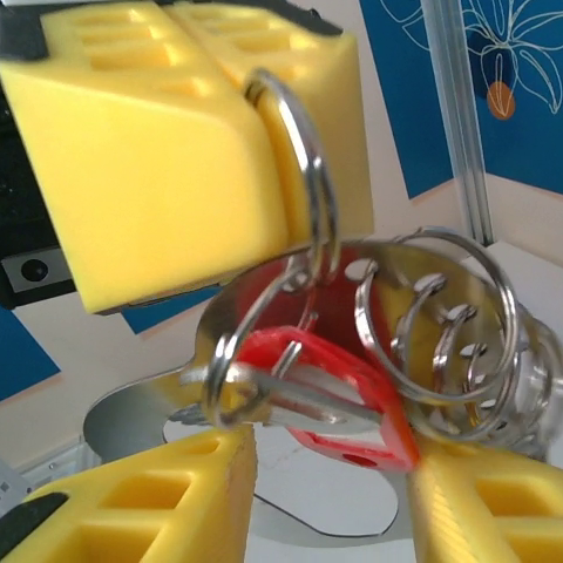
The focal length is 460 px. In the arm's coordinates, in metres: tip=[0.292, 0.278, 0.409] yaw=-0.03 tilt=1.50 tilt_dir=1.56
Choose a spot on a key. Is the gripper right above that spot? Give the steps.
Key: at (338, 405)
Where the gripper would land: (330, 446)
Gap right in the image ≈ 0.008 m
Gap up in the image ≈ -0.015 m, ignoring height (the point only appears above the landing spot because of the viewpoint)
Image right, in the arm's axes = (cos(yaw), sin(yaw)) = (cos(-0.03), sin(-0.03)) = (1.000, -0.030)
Image up, in the arm's axes = (-sin(yaw), cos(yaw)) = (0.030, 1.000)
Move = gap right × image right + gap up × image up = 0.008 × (1.000, -0.030) + (-0.015) × (0.030, 1.000) = (0.008, -0.015) m
Goal = tip + move = (0.292, 0.278) + (0.008, -0.015) = (0.300, 0.263) m
Distance to move = √(0.008² + (-0.015)²) = 0.017 m
Lined up (within 0.02 m)? 0.017 < 0.02, so yes
